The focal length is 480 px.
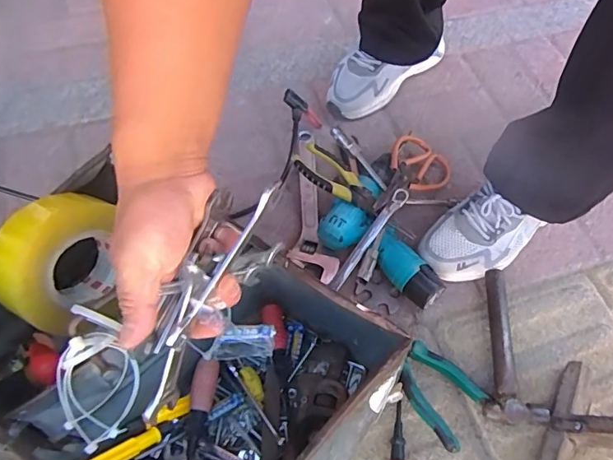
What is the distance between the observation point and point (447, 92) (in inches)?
34.06

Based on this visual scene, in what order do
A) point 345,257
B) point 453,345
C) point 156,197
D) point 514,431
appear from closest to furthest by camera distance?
point 156,197
point 514,431
point 453,345
point 345,257

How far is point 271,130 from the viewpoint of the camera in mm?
846

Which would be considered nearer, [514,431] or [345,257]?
[514,431]

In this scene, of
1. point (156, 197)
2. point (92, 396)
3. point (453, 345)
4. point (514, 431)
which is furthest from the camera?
point (453, 345)

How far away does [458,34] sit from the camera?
956 mm

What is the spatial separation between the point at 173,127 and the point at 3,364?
39.2 cm

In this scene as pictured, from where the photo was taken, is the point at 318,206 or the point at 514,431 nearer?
the point at 514,431

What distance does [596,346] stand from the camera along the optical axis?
580mm

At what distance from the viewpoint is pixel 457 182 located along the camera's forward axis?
2.421 ft

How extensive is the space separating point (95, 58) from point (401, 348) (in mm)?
766

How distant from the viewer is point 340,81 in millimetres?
825

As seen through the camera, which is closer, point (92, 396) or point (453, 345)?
point (92, 396)

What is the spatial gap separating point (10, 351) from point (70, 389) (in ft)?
0.585

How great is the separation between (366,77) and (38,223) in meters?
0.532

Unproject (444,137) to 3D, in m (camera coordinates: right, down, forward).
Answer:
(0.238, -0.156, 0.803)

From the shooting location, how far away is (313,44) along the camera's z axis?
939mm

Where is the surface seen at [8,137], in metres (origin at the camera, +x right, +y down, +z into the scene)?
(-0.457, -0.142, 0.828)

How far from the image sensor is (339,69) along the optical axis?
84.5cm

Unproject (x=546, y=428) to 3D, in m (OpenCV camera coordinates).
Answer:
(0.283, 0.233, 0.522)

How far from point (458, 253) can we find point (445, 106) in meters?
0.336

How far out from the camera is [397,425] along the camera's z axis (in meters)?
0.530

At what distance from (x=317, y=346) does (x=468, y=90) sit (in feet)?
1.899
